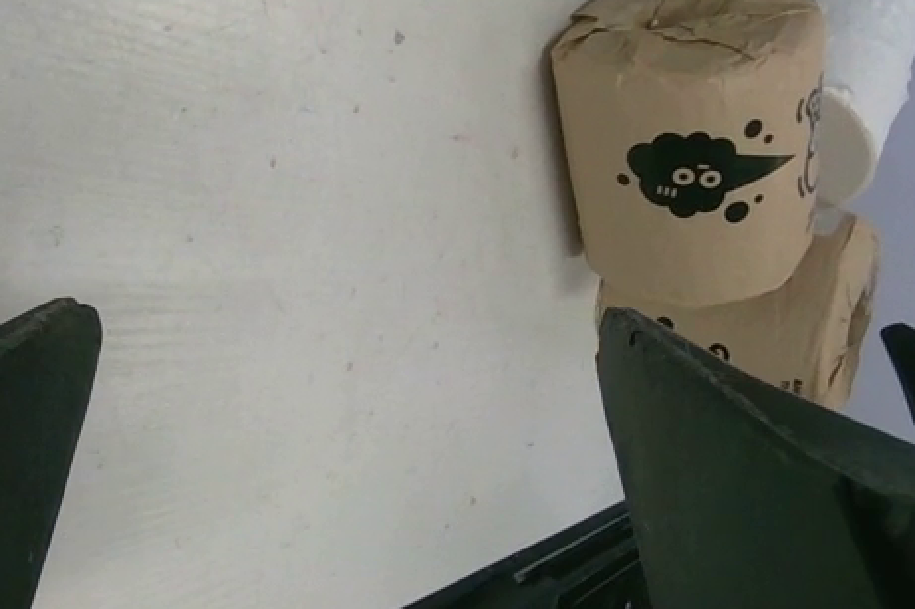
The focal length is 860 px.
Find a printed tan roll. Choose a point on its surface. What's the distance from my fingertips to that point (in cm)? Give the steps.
Where the fingertips would meet: at (342, 320), depth ≈ 14.9 cm
Printed tan roll: at (689, 52), depth ≈ 32.5 cm
Ahead = object depth - fingertip depth = 32.5 - 14.9 = 17.6 cm
Right of the fingertips ≈ 12.5 cm
Down from the fingertips ≈ -8.2 cm
Distance = sqrt(ahead^2 + right^2 + down^2) = sqrt(17.6^2 + 12.5^2 + (-8.2)^2) = 23.1 cm
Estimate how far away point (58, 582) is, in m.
0.222
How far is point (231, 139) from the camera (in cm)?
24.3
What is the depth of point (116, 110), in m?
0.213
